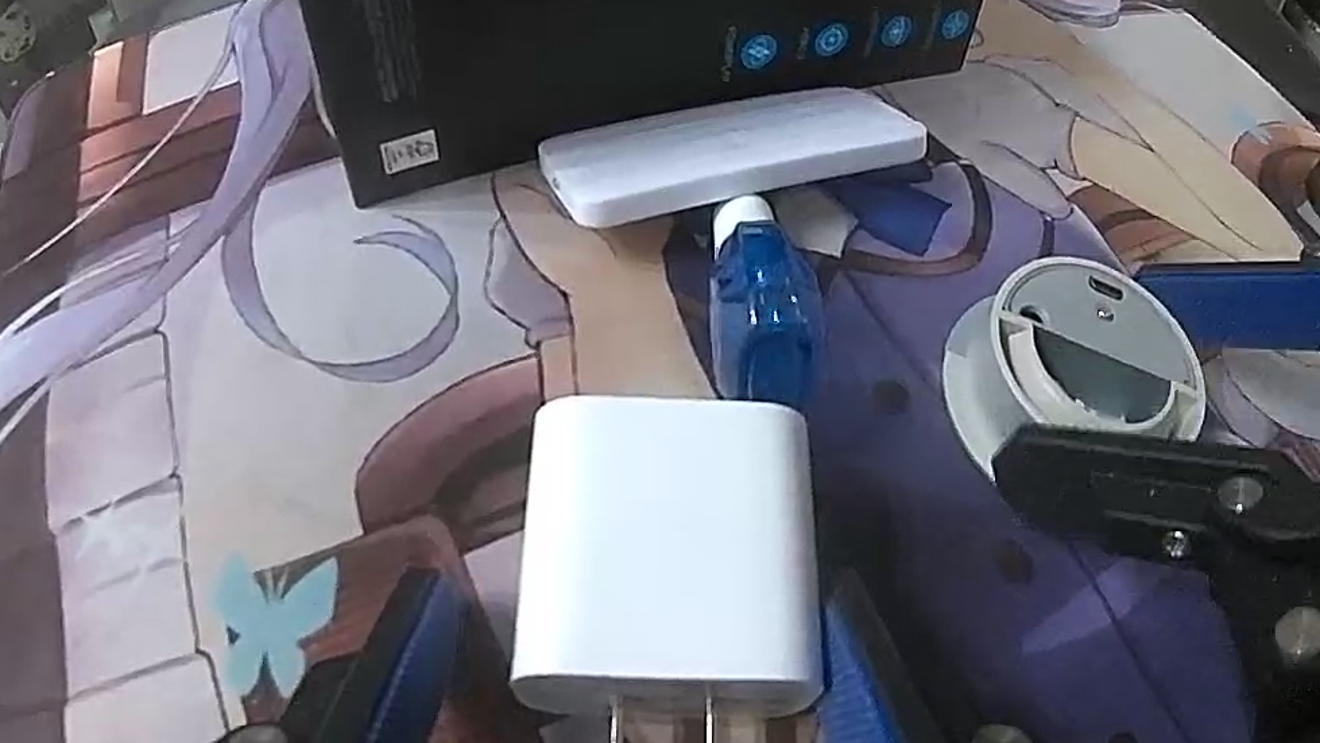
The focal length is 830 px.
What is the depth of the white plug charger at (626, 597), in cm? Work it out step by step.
Actual size ≈ 4.0 cm
Opposite edges: (518, 596), (817, 600)
Size in the image = √((817 − 518)² + (600 − 596)²) = 299 px
Depth = focal length × actual size ÷ size in the image = 830 × 4.0 ÷ 299 = 11.1 cm
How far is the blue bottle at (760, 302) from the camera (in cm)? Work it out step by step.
Actual size ≈ 1.9 cm
Opposite edges: (711, 302), (819, 302)
Size in the image = 819 − 711 = 108 px
Depth = focal length × actual size ÷ size in the image = 830 × 1.9 ÷ 108 = 14.6 cm
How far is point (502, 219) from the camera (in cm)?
18.1
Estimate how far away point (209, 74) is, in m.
0.217
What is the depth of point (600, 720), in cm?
12.0
